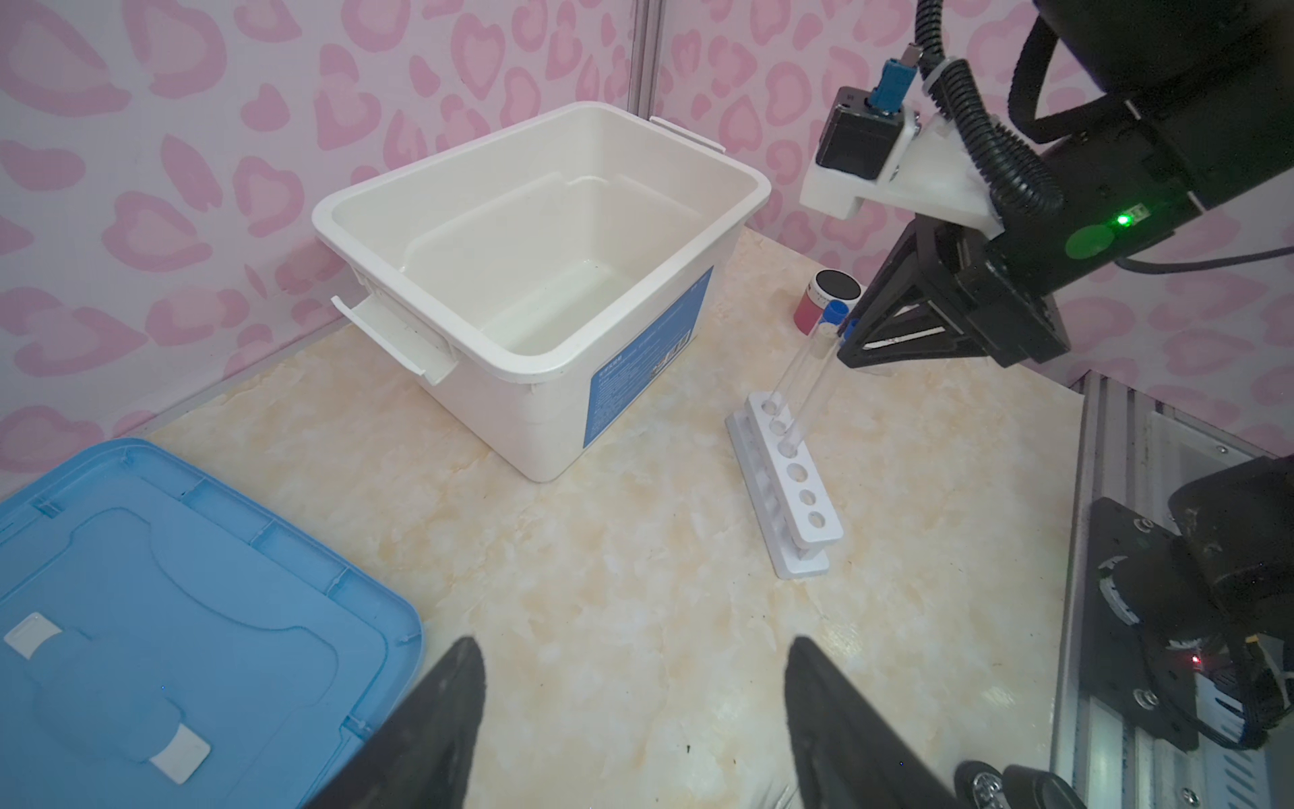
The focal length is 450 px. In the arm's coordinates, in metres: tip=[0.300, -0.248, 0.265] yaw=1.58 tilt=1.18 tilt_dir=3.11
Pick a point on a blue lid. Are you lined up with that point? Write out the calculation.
Blue lid: pixel (209, 658)
Spot straight below the gripper: (588, 770)
Gap right in the image ≈ -0.254 m
Gap up in the image ≈ 0.055 m
Image right, in the arm's axes = (cos(yaw), sin(yaw)) = (cos(1.58), sin(1.58)) = (-0.009, 1.000)
Image up, in the arm's axes = (-sin(yaw), cos(yaw)) = (-1.000, -0.009)
Move = gap right * image right + gap up * image up = -0.254 * (-0.009, 1.000) + 0.055 * (-1.000, -0.009) = (-0.053, -0.254) m
New position = tip + move = (0.300, -0.248) + (-0.053, -0.254) = (0.247, -0.502) m
Distance to move = sqrt((-0.053)^2 + (-0.254)^2) = 0.259 m
Lined up (within 0.02 m)? 0.259 >= 0.02, so no
